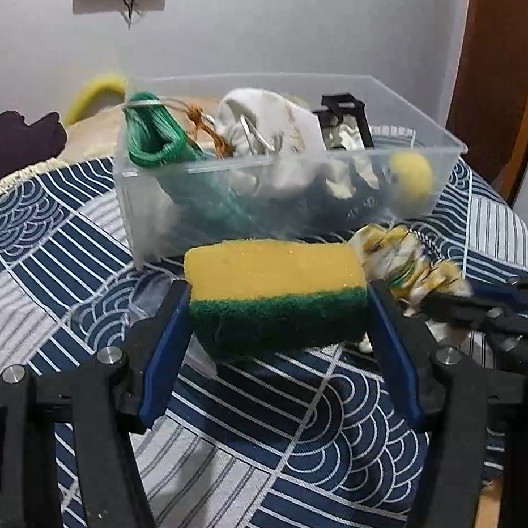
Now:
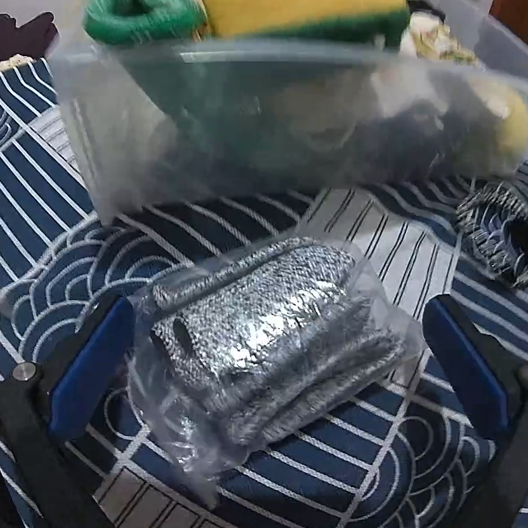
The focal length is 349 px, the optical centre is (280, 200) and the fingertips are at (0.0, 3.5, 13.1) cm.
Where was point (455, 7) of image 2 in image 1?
[374, 92]
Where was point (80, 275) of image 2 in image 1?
[124, 297]
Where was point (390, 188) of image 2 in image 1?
[319, 238]
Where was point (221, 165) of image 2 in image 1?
[209, 231]
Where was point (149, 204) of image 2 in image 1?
[164, 257]
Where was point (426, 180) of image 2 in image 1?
[348, 229]
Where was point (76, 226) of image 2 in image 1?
[120, 271]
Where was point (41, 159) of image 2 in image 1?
[89, 232]
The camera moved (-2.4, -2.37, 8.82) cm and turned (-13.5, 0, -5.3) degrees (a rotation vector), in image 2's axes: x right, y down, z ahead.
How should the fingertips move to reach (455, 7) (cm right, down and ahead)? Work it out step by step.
Match in image 1: (374, 92)
Lens distortion: too large to triangulate
Estimated depth ≈ 22.4 cm
Right of the camera ≈ 14.1 cm
Down from the camera ≈ -15.6 cm
Offset = (right, down, depth) - fingertips = (14.1, -15.6, 22.4) - (0.0, 3.5, 13.1) = (14.1, -19.1, 9.3) cm
Between the fingers? no
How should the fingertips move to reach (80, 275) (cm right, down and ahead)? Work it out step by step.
Match in image 1: (124, 297)
Lens distortion: large, but it mostly cancels out here
With the camera's turn undone = (124, 297) rotated by (13.5, 0, 5.3) degrees = (125, 198)
Shift in y = 198 - 275 = -77 px
Pixels from centre = 198 - 200 = -2 px
Depth = (focal length × move down - pixels from centre × move ahead) / shift = (349 × (-2.37) - (-2) × 8.82) / (-77) = (-827.13 - (-17.64)) / (-77) = -809.49 / (-77) = 10.5 cm
Right of the camera ≈ -7.0 cm
Down from the camera ≈ 2.6 cm
Offset = (right, down, depth) - fingertips = (-7.0, 2.6, 10.5) - (0.0, 3.5, 13.1) = (-7.0, -0.9, -2.6) cm
Between the fingers? no
